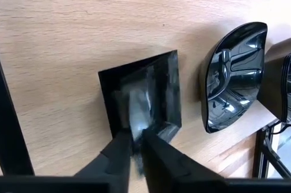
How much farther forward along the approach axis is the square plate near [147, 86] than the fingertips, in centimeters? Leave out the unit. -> 1.5
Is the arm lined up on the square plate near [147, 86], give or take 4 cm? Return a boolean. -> True
